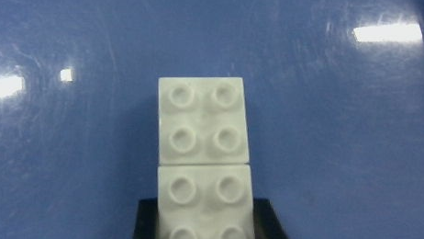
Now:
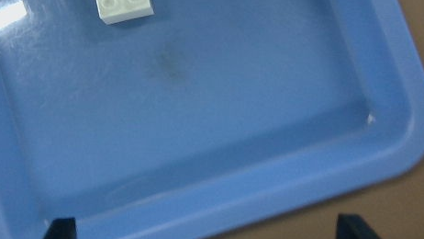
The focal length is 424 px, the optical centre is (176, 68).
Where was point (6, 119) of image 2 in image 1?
out of view
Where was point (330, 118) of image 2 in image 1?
out of view
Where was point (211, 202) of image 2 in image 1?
out of view
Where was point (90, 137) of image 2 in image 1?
out of view
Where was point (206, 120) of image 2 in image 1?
out of view
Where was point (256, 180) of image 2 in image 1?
out of view
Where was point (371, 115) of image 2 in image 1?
out of view
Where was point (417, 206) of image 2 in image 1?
out of view
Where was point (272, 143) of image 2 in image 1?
out of view
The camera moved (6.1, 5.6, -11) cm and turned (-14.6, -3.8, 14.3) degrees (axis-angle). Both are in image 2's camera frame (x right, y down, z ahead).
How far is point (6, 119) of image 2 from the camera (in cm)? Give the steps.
In image 1: out of view, so can't triangulate
Depth ≈ 27.2 cm
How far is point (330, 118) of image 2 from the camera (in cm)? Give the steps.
In image 1: out of view, so can't triangulate
Depth ≈ 26.3 cm
